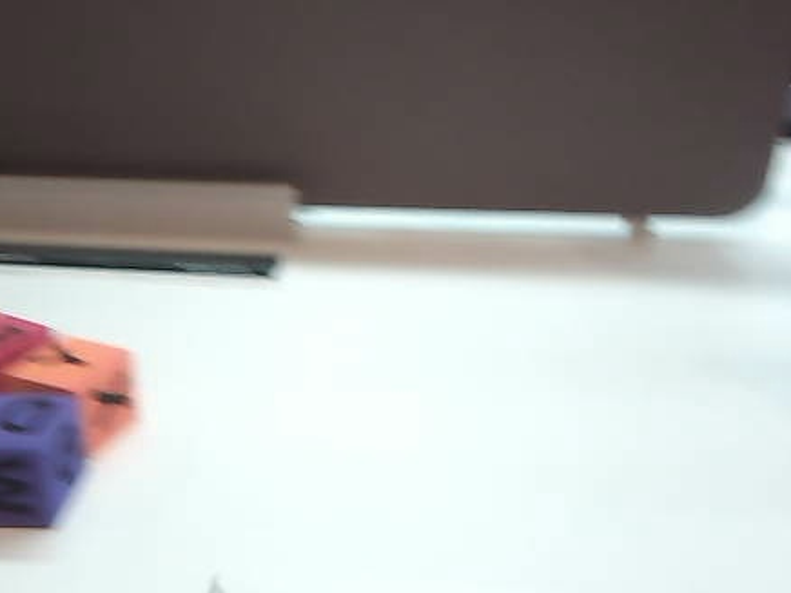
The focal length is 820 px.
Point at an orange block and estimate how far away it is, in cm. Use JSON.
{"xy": [95, 372], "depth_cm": 46.6}
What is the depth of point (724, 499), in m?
0.43
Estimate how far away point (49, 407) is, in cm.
43.1
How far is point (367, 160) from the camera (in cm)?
77.5
